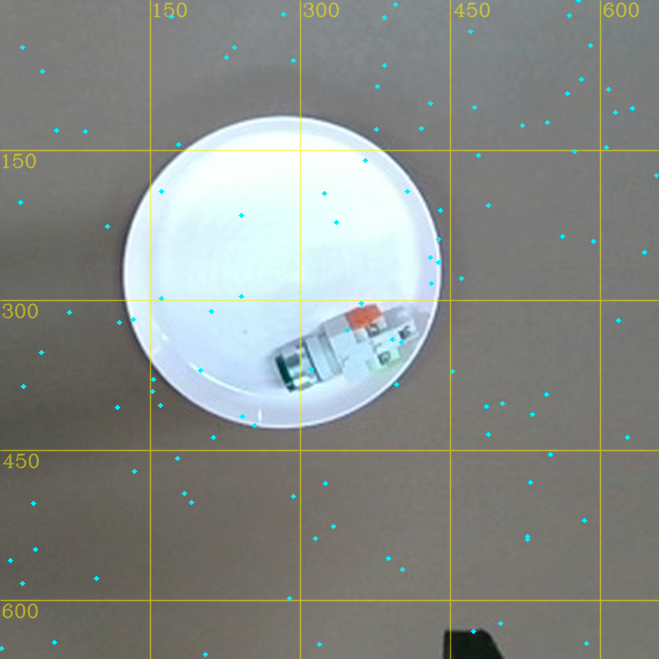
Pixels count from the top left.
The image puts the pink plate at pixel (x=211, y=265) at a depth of fifty-three centimetres.
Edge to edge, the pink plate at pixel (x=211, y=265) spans nineteen centimetres.
